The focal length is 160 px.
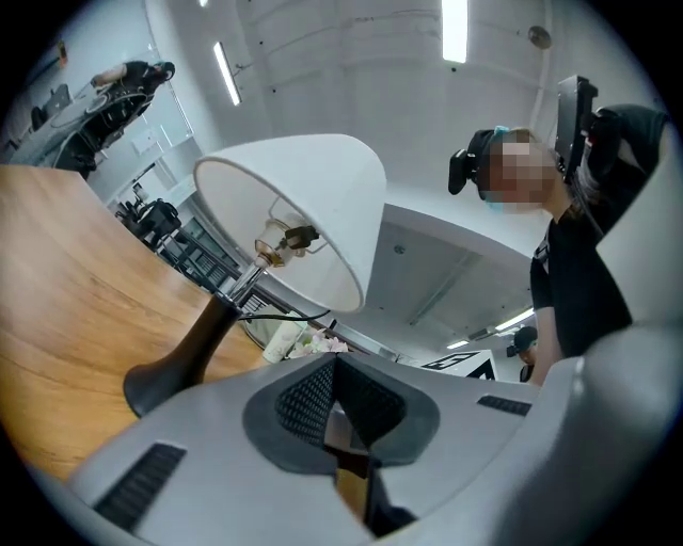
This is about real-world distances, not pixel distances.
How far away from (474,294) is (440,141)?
3015mm

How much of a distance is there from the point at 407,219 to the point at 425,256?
1.703 metres

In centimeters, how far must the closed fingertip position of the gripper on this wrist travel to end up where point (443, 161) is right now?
275.3

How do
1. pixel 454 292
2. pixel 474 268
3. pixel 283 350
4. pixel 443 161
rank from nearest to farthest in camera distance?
pixel 283 350
pixel 443 161
pixel 474 268
pixel 454 292

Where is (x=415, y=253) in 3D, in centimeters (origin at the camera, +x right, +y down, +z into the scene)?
(137.8, -36.2, 279.7)

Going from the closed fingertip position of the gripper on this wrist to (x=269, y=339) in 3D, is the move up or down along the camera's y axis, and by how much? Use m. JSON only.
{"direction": "down", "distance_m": 0.216}

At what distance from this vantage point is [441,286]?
3.152 metres

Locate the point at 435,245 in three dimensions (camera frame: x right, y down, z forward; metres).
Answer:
(1.637, -0.467, 2.519)

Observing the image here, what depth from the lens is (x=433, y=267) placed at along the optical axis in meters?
2.887

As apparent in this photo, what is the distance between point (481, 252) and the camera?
3.763 ft

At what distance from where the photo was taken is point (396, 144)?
197.8 cm

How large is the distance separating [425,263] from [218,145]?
5.285 m

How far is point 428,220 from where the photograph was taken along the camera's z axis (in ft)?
4.147

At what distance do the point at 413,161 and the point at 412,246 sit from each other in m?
1.401

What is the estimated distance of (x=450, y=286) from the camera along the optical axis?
10.051 feet

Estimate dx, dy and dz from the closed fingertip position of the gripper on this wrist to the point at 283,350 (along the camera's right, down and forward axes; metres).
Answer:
(-0.199, 0.205, 0.378)

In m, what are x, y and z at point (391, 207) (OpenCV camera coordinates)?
(0.461, -0.602, 1.381)

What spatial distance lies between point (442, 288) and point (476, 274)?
0.820 metres

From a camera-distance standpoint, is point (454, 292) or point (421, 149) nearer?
point (421, 149)

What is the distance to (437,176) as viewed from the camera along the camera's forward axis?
1.730m

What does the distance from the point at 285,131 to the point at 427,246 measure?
3543 mm

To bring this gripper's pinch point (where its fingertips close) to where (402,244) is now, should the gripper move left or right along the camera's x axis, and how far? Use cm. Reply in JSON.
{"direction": "right", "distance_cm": 109.6}

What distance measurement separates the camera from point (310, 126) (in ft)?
7.548

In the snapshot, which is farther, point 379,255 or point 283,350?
point 379,255

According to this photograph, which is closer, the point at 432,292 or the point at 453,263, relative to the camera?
the point at 453,263

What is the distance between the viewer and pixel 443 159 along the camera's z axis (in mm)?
1765

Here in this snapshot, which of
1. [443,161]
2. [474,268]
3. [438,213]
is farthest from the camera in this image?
[474,268]
